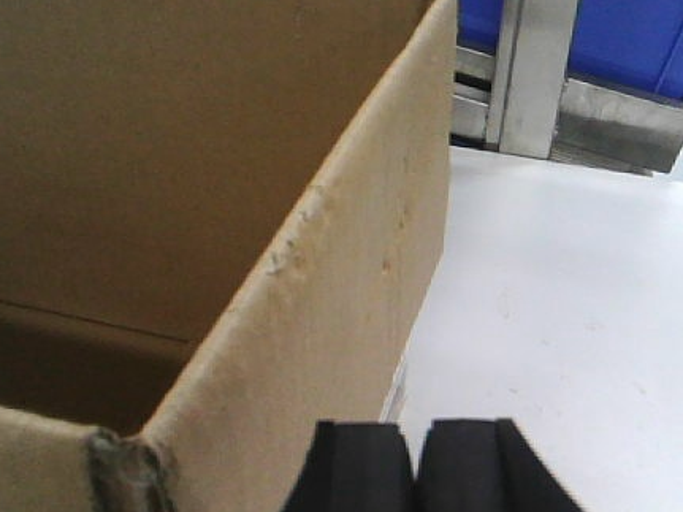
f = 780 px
Estimate the camera's range to the box near 135,143. Measure in inches. -> 16.7 inches.
For this image, determine the depth of the white table near 614,336. Measure in inches. -> 22.0 inches.
Which is farther away in this picture, the point at 458,462 or the point at 225,15? -> The point at 225,15.
Which is closer: the point at 568,262, the point at 530,138? -> The point at 568,262.
